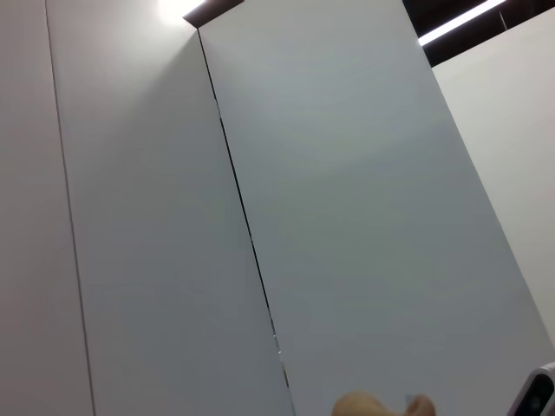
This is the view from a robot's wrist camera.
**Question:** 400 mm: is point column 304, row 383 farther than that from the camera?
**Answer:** Yes

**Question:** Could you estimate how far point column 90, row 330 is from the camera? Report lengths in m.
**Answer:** 0.590

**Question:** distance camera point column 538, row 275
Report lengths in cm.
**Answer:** 219.7

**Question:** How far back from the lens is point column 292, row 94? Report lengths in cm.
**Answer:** 102.6

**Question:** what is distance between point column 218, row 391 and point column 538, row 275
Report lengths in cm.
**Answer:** 186.6

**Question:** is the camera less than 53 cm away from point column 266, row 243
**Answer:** No

